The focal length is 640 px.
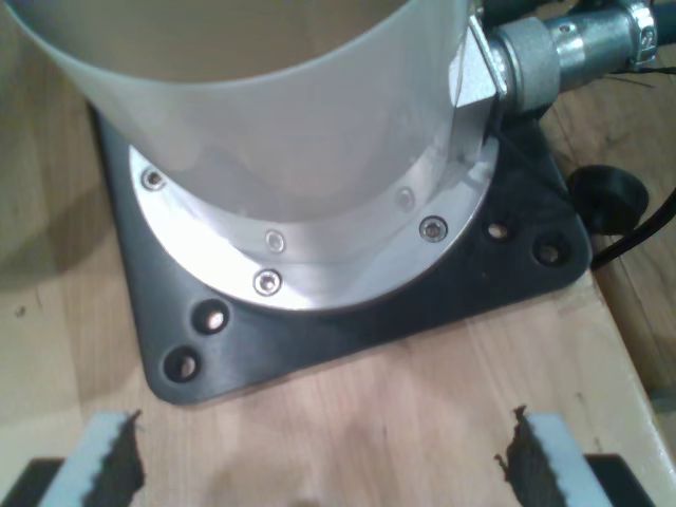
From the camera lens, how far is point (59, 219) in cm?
23.1

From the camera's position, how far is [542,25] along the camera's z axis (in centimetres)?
18.5

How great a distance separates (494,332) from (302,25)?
0.435 feet

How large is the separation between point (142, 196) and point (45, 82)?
7.6 centimetres

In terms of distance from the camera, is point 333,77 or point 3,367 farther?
point 3,367

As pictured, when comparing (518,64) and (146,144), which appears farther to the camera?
(518,64)

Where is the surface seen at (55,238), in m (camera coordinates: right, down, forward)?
(-0.100, -0.007, 0.229)

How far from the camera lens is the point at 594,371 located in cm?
19.8

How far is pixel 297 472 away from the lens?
0.651 ft

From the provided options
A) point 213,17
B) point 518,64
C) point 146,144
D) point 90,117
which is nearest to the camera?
point 213,17

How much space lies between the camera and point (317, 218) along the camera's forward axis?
171 mm

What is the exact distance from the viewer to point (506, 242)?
0.682ft

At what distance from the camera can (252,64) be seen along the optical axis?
3.98 inches

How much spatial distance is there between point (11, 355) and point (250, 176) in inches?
5.22

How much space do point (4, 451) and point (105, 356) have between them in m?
0.04

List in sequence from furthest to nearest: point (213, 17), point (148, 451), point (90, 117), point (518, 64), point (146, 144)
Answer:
point (90, 117) → point (148, 451) → point (518, 64) → point (146, 144) → point (213, 17)

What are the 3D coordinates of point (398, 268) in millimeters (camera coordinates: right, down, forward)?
(18, 3, 197)

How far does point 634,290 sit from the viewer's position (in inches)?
36.01

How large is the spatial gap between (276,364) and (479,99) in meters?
0.10

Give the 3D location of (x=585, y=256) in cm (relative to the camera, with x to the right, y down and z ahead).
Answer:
(7.7, -0.1, 20.3)

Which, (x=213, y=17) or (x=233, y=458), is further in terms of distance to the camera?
(x=233, y=458)

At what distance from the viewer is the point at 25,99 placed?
0.812ft

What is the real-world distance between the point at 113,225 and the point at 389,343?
10.5 centimetres
